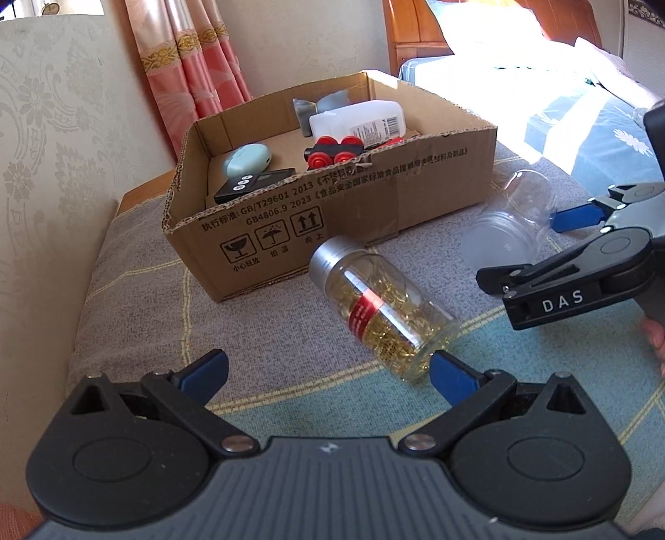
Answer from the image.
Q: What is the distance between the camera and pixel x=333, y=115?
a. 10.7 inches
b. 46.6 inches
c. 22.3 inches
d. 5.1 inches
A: a.
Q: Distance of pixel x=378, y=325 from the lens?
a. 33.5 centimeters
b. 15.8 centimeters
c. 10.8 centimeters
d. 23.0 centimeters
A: b.
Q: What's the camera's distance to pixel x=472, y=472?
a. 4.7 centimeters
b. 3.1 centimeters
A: a.
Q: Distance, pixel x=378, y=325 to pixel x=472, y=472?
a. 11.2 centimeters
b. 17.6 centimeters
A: a.
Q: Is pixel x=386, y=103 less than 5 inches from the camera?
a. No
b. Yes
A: a.
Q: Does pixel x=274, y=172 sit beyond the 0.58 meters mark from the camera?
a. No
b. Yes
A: a.
